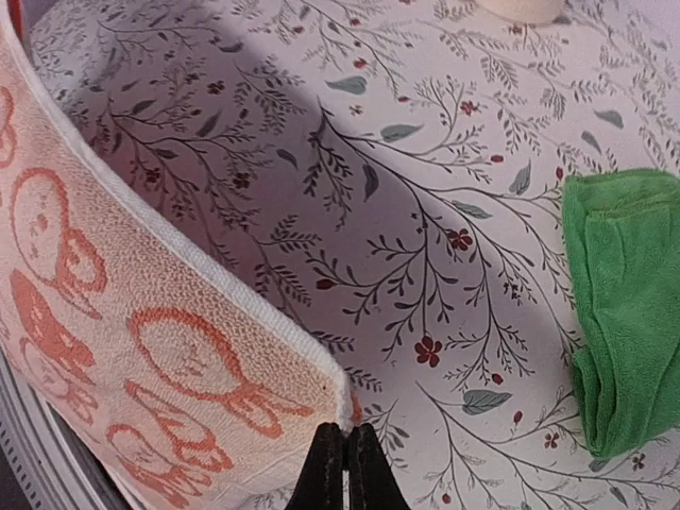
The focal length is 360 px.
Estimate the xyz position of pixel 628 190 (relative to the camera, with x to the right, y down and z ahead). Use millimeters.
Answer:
(213, -46, 208)

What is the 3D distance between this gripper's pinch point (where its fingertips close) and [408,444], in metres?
0.138

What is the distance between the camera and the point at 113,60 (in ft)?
1.086

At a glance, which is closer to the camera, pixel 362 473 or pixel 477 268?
pixel 362 473

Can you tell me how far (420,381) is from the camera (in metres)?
0.214

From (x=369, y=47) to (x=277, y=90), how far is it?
0.287ft

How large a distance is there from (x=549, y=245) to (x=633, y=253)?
0.210 feet

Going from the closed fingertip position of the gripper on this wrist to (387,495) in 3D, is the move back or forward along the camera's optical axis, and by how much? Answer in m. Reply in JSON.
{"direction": "back", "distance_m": 0.034}

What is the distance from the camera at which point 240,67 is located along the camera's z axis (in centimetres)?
29.1

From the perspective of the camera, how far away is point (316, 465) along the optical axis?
0.230ft

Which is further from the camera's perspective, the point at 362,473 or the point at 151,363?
the point at 151,363

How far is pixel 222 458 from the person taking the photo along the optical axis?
131 millimetres

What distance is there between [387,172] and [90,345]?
0.208 metres

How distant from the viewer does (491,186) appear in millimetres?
236

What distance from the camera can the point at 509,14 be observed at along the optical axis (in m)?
0.257

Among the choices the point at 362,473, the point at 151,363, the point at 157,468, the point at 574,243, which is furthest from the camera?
the point at 574,243

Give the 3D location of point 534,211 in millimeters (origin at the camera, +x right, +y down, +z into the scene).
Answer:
(134, -28, 227)

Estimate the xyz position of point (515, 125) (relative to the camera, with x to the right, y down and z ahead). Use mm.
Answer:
(133, -97, 243)

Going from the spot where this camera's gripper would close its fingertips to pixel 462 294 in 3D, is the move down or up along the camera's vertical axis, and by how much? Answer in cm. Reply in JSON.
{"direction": "up", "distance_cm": 2.5}

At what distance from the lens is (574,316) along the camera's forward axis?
207 millimetres

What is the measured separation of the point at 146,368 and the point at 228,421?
1.51 inches

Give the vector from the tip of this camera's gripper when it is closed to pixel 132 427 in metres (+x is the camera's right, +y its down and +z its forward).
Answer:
(-0.100, 0.030, 0.044)

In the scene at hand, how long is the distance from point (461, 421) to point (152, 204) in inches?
11.08

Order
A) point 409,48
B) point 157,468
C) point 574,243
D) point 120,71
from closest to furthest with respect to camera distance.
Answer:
point 157,468, point 574,243, point 409,48, point 120,71

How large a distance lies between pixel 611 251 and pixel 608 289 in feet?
0.084

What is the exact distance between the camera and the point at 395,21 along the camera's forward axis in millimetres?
281

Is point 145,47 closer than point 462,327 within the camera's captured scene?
No
